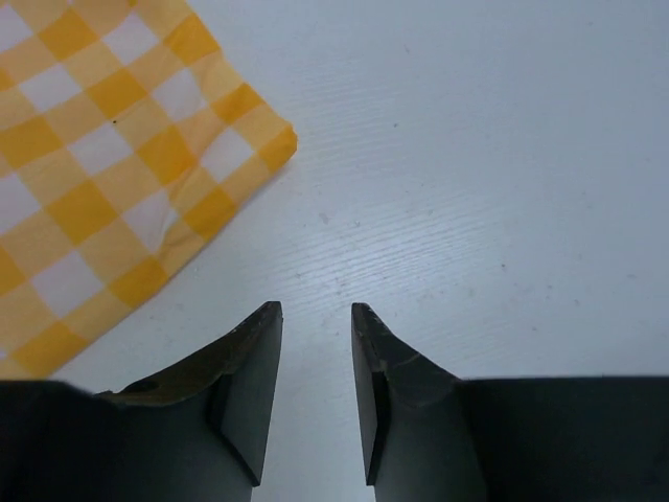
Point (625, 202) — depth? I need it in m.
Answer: ~0.268 meters
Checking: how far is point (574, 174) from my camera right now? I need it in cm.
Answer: ~26.7 centimeters
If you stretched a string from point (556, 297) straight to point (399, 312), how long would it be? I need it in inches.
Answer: ~3.9 inches
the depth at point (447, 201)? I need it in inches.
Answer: ~10.0 inches
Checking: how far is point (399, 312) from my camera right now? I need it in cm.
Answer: ~23.8 centimeters
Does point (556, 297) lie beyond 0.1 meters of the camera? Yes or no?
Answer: Yes
